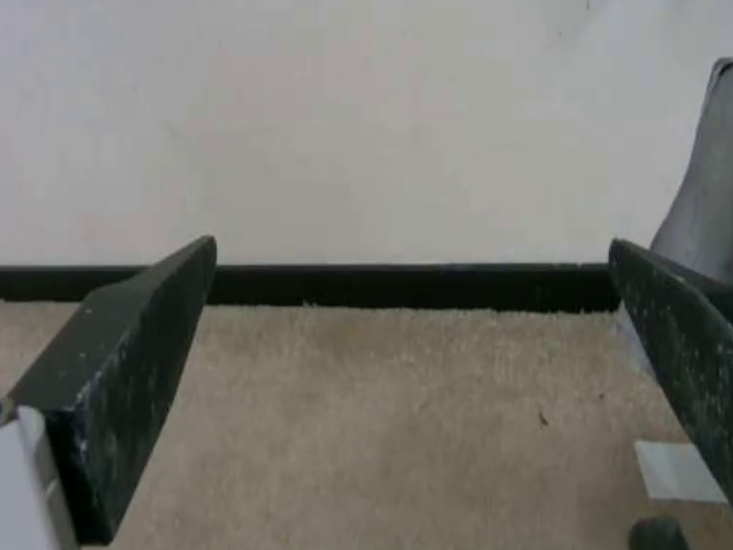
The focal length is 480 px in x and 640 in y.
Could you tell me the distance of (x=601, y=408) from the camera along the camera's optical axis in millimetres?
521

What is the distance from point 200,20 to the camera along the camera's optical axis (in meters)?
0.57

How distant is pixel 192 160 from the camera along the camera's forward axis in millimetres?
660

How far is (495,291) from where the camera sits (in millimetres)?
633

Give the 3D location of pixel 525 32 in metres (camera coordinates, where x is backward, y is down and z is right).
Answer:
(-0.503, -0.195, 0.170)

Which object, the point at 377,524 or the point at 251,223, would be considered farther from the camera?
the point at 251,223

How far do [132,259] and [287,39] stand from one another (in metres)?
0.39

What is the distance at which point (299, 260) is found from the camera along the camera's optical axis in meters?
0.69

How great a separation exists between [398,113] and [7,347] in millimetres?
654

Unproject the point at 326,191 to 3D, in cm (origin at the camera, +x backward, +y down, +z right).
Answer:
(-63.5, -8.4, -5.3)

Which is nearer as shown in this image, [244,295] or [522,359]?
[522,359]

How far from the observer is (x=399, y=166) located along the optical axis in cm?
59.9

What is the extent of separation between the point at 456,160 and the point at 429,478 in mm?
279

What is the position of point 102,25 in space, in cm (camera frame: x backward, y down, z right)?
(-60.3, -23.9, -33.8)

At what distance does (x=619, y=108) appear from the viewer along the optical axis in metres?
0.52

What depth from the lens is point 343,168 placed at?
616mm

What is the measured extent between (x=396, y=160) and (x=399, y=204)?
0.05 meters

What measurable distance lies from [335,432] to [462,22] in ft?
1.24

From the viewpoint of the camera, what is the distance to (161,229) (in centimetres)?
72.4

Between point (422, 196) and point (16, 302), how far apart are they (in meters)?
0.73
